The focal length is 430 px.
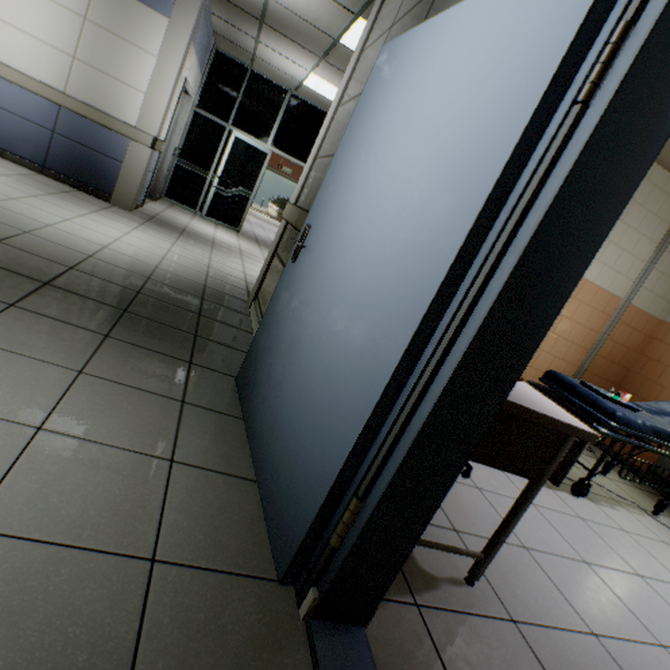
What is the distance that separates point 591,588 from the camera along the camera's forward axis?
239 cm

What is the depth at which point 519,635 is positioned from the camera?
5.83ft

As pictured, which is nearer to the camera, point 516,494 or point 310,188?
point 516,494

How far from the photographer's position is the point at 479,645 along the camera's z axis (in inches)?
64.0

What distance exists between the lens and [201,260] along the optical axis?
5518mm

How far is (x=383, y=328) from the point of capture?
135 cm

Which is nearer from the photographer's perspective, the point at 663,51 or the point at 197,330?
the point at 663,51

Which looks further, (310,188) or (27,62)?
(27,62)

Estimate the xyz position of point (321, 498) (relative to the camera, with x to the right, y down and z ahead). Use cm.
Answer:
(-4, 51, 135)

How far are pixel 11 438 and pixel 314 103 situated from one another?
9728 mm

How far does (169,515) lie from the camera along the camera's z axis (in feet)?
4.93

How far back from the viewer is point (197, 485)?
67.1 inches

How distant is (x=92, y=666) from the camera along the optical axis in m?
0.99

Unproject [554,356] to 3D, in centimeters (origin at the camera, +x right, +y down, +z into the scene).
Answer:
(282, 27, 564)

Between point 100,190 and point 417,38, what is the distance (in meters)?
5.86

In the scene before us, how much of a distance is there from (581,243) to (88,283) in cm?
315

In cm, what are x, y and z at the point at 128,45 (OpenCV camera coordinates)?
(-278, -390, 571)

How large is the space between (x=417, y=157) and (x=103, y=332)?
2.04 m

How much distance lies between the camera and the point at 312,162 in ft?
13.4

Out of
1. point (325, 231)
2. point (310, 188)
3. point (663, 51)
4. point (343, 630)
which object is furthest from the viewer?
point (310, 188)

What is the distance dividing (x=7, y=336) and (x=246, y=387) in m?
1.18

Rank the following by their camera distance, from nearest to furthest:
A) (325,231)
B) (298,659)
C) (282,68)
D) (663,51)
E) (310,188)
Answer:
(663,51) → (298,659) → (325,231) → (310,188) → (282,68)

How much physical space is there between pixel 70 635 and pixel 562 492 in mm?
3652
